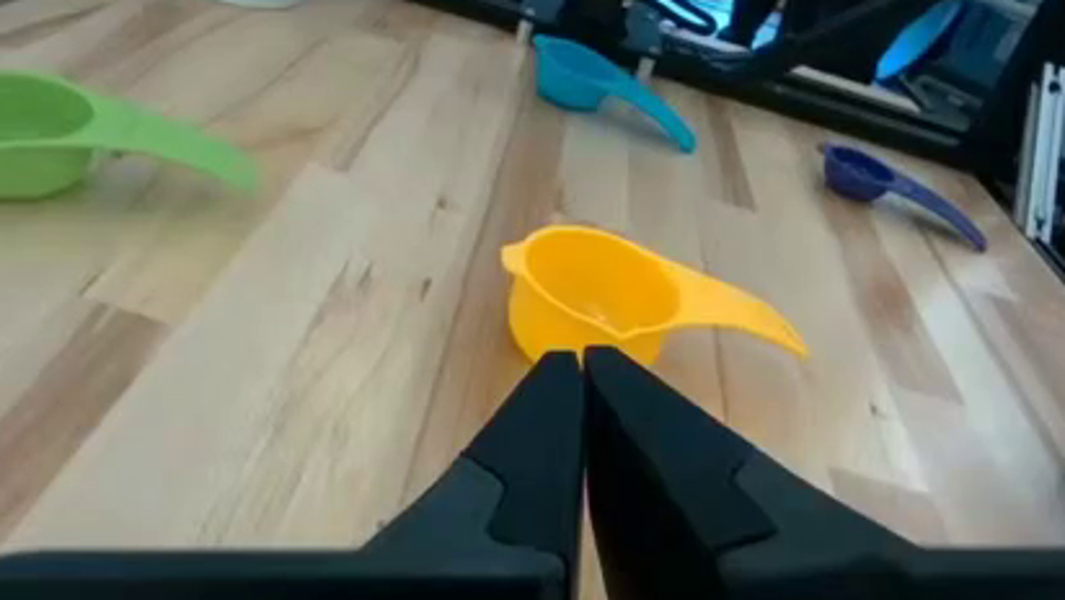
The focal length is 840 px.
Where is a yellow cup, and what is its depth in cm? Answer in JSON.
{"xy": [603, 290], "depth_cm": 36.1}
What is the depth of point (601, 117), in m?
0.62
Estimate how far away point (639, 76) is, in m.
0.71
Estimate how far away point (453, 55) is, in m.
0.64
